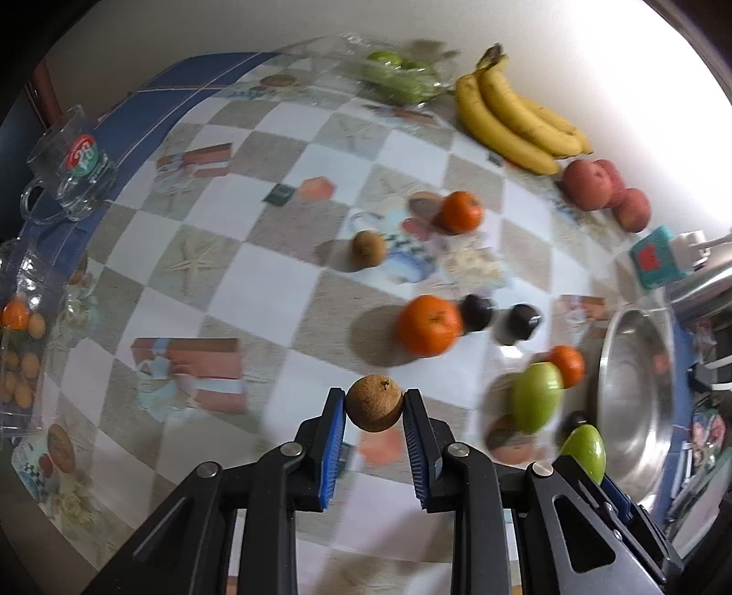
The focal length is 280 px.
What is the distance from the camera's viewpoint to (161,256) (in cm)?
17.7

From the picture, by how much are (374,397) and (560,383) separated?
0.497 feet

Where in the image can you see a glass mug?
(69,174)

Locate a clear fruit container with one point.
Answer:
(18,357)

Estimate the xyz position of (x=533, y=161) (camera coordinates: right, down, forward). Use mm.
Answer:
(201, -197, 262)

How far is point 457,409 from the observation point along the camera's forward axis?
0.19 m

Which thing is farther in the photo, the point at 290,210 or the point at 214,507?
the point at 290,210

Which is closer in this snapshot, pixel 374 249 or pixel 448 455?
pixel 448 455

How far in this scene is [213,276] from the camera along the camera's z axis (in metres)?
0.18

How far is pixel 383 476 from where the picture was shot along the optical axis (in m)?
0.16

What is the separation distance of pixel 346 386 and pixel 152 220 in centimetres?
22.4

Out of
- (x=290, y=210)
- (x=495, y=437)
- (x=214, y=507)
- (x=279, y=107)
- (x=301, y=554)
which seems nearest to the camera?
(x=214, y=507)

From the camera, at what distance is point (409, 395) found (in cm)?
11.3

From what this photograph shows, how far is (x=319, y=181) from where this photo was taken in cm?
21.9

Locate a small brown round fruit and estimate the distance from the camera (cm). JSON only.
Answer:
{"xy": [374, 403], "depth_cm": 11.3}

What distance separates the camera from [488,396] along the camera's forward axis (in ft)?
0.63

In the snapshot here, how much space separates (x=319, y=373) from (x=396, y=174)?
18.8 centimetres

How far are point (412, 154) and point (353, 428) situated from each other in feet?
0.83

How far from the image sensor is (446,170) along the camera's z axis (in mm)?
247

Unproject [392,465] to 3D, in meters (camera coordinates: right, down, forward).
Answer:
(0.014, 0.094, 0.167)
